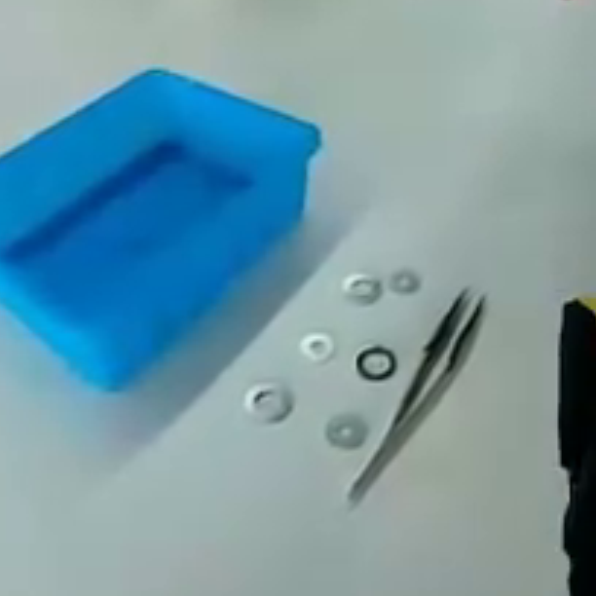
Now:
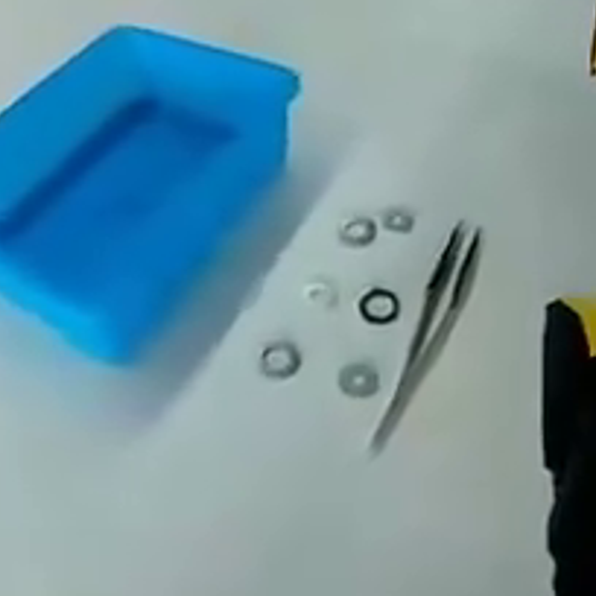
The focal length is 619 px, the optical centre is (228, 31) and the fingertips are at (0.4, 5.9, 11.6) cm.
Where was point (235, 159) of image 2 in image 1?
[251, 207]
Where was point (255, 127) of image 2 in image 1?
[274, 178]
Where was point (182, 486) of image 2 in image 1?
[162, 514]
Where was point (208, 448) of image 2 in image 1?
[192, 481]
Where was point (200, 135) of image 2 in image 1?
[219, 181]
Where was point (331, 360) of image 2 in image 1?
[321, 410]
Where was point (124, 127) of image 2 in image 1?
[148, 166]
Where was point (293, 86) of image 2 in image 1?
[315, 142]
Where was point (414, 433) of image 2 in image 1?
[397, 483]
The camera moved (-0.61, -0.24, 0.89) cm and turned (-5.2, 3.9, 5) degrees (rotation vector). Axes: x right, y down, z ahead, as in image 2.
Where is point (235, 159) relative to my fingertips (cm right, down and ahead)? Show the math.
Match in image 1: (251, 207)
Lens distortion: too large to triangulate
Estimated depth ≈ 26.9 cm
Right of the camera = (x - centre x) · depth / focal length = (235 - 228) · 26.9 / 619 = 0.3 cm
Down from the camera = (y - centre y) · depth / focal length = (159 - 31) · 26.9 / 619 = 5.6 cm
From the fingertips = (right, down, depth) - fingertips = (0.3, 5.6, 26.9) - (0.4, 5.9, 11.6) = (-0.1, -0.3, 15.3) cm
If I closed now, would that point be between the fingertips? no
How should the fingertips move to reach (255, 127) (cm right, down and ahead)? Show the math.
Match in image 1: (274, 178)
Lens distortion: small
Corrected for the turn = (274, 178) rotated by (5.2, -3.9, -5) degrees = (241, 117)
Disparity in x = 241 - 255 = -14 px
Pixels from centre = 241 - 228 = 13 px
Depth = (focal length · move right - pixels from centre · move ahead) / disparity = (619 · (-0.61) - 13 · 0.89) / (-14) = (-377.59 - 11.57) / (-14) = -389.16 / (-14) = 27.8 cm
Right of the camera = (x - centre x) · depth / focal length = (255 - 228) · 27.8 / 619 = 1.2 cm
Down from the camera = (y - centre y) · depth / focal length = (127 - 31) · 27.8 / 619 = 4.3 cm
From the fingertips = (right, down, depth) - fingertips = (1.2, 4.3, 27.8) - (0.4, 5.9, 11.6) = (0.8, -1.6, 16.2) cm
If I closed now, would that point be between the fingertips? no
